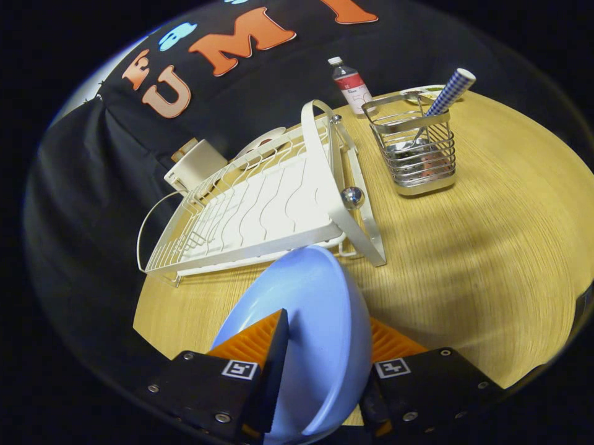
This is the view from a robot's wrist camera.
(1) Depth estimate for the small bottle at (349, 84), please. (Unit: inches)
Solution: 12 inches
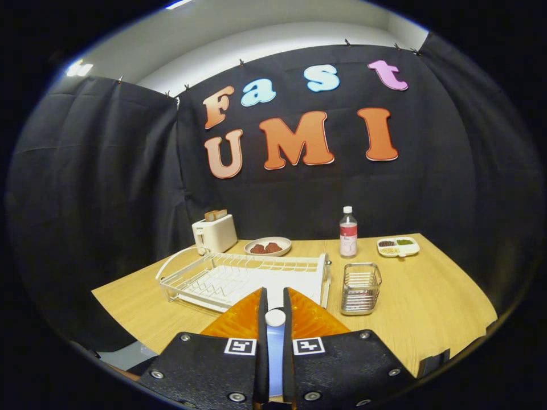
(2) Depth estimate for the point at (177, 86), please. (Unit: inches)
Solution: 40 inches
